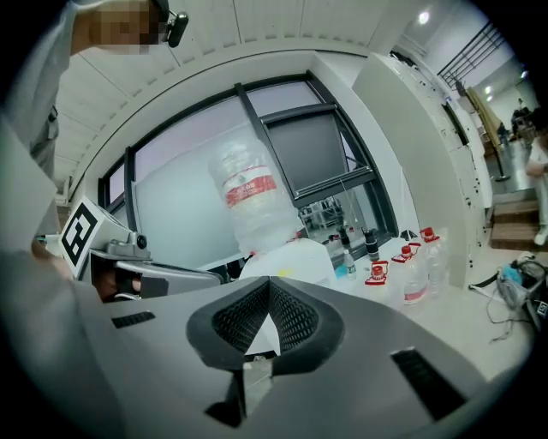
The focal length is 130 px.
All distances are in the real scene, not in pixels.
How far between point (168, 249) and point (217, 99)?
5.847 feet

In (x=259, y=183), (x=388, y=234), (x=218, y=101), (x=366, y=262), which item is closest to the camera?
(x=259, y=183)

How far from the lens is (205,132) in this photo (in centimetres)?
116.4

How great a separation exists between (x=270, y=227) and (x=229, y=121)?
1340 millimetres

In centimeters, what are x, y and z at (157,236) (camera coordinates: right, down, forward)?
(-120.0, 23.4, 111.7)

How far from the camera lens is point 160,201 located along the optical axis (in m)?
1.13

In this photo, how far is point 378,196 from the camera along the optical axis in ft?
3.56

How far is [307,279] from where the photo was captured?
1.219 ft

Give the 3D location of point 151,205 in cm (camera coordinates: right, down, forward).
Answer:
(-132.2, -10.2, 113.2)

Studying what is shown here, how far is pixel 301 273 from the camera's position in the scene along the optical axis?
0.37 metres

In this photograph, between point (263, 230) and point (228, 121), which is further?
point (228, 121)

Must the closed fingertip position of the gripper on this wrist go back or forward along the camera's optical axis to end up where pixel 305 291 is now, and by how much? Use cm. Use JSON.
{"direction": "back", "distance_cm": 2.6}

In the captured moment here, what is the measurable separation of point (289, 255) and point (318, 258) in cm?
9.1

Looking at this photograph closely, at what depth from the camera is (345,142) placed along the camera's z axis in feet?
3.92

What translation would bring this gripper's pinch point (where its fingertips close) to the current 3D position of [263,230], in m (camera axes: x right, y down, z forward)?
(-0.015, 0.000, 0.328)

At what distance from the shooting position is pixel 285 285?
0.09 meters

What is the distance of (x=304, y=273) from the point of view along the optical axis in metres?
0.37

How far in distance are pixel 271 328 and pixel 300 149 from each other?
1.34 m

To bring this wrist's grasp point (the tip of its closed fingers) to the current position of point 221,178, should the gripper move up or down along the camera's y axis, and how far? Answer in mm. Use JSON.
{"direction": "up", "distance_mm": 191}

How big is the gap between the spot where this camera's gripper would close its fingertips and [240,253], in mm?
1074

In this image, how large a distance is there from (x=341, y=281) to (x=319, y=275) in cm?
66.5

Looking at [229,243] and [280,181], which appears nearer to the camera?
[280,181]

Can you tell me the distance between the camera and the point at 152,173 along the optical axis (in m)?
1.15

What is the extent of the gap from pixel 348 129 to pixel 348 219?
1.04 metres

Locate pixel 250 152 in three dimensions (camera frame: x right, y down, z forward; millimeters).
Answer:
(-71, -228, 441)

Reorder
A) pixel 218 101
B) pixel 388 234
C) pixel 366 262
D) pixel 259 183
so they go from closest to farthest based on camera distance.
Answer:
pixel 259 183 < pixel 366 262 < pixel 388 234 < pixel 218 101
